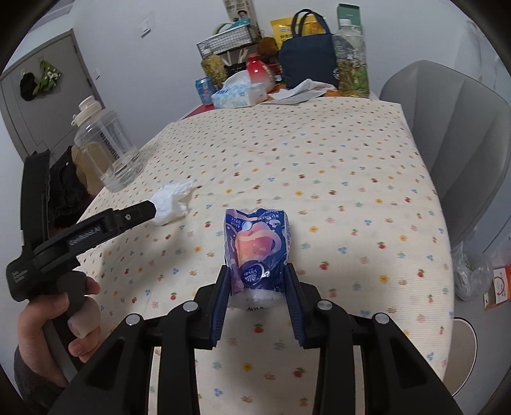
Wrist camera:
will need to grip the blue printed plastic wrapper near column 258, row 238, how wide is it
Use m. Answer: 0.040 m
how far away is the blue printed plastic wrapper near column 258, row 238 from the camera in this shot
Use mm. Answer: 132 mm
